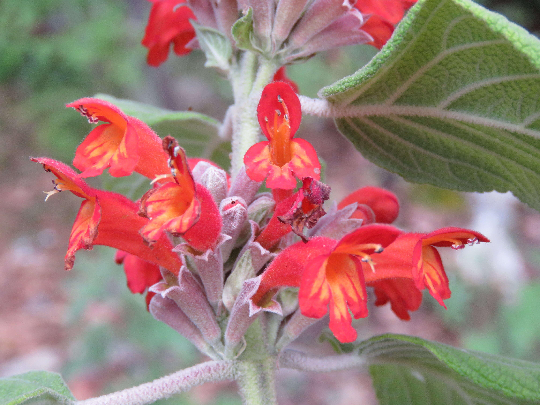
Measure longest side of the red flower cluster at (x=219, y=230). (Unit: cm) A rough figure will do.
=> 6 centimetres
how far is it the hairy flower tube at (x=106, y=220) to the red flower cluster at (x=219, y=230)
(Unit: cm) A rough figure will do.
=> 2 centimetres
